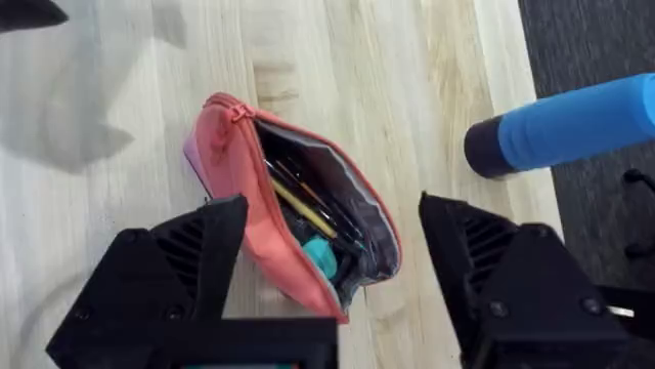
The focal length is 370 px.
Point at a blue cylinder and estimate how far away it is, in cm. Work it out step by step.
Position in the image: (573, 127)
Edge pixels: (555, 95), (572, 161)
Apparent size = √((572 - 555)² + (161 - 95)²) = 68 px
True size ≈ 6.9 cm
Depth = focal length · true size / apparent size = 370 · 6.9 / 68 = 37.5 cm
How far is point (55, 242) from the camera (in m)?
0.31
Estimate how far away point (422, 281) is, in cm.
42.9
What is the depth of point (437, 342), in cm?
42.5
